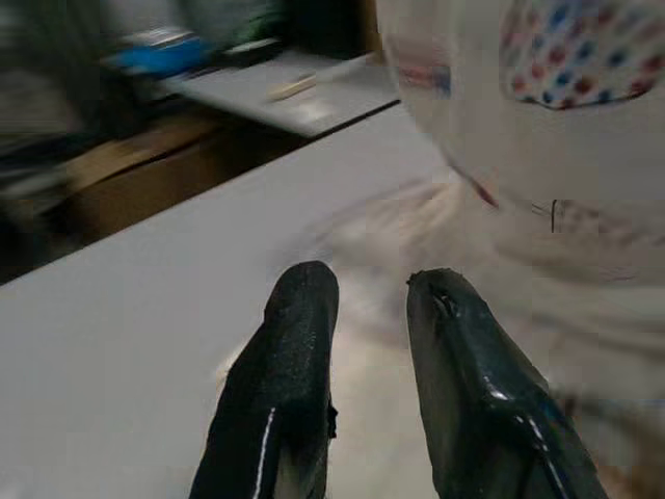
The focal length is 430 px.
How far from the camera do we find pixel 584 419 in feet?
0.724

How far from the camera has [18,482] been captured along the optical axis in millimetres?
298

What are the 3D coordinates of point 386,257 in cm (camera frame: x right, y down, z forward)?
(4.1, 0.5, 35.3)

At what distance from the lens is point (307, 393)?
60 mm

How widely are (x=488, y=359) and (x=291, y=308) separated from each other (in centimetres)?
3.4

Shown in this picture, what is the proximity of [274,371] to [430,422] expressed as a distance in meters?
0.032

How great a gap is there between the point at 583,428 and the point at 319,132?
1.925 ft

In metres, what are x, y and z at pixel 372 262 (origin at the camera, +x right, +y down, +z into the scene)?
(0.030, 0.009, 0.354)

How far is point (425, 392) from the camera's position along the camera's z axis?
0.079m

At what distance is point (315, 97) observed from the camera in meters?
0.813

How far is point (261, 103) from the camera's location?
83.8 cm

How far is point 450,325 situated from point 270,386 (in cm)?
3.1

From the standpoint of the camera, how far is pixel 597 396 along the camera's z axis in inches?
8.89

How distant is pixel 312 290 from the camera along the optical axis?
83mm

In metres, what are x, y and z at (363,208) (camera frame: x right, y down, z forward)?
(0.026, -0.043, 0.423)

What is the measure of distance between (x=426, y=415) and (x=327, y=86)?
0.841m

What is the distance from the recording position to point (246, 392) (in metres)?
0.061
